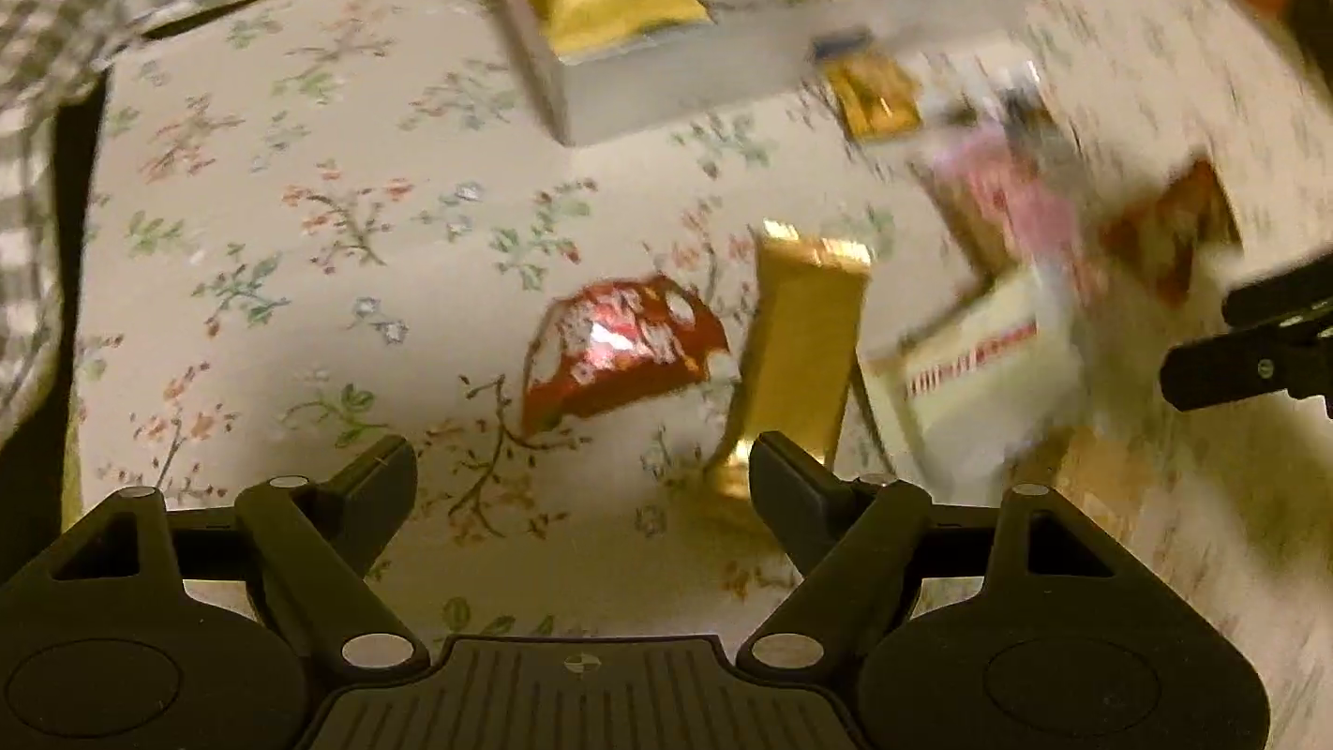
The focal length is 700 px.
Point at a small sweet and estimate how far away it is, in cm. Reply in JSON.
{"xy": [617, 343], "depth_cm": 20.0}
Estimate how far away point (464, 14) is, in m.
0.328
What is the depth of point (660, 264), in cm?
24.7
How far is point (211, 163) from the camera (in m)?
0.281
